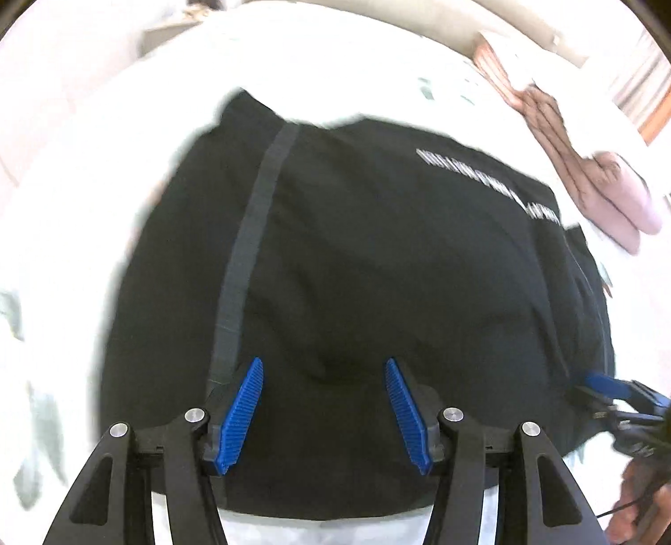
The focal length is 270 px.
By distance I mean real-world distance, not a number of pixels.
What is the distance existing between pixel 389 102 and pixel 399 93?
77mm

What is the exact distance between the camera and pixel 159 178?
0.249 m

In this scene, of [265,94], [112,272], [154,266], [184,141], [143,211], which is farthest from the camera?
[265,94]

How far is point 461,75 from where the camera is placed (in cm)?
73.3

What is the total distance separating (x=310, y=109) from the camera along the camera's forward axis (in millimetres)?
361

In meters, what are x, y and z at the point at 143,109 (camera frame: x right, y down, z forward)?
(-0.293, -0.261, 0.294)

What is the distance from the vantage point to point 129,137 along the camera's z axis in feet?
0.868

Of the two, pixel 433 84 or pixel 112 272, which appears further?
pixel 433 84

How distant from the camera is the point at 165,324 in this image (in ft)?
0.428

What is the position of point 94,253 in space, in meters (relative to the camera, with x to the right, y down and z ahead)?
(-0.236, -0.023, 0.194)

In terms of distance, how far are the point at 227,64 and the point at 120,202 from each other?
14.61 inches

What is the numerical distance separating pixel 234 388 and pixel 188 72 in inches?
21.78

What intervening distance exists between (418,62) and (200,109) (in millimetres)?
701

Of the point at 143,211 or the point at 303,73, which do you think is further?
the point at 303,73

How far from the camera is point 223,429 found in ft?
0.206

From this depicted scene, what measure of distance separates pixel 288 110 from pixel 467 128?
1.256ft

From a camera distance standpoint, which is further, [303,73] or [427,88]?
[427,88]

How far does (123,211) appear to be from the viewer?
221 millimetres

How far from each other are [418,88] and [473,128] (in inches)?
6.21

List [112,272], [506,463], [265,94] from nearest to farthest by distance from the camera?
1. [506,463]
2. [112,272]
3. [265,94]

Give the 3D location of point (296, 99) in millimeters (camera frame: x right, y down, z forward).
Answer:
(-58, -270, 366)

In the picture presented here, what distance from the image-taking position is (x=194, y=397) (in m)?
0.115

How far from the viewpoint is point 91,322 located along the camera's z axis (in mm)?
168
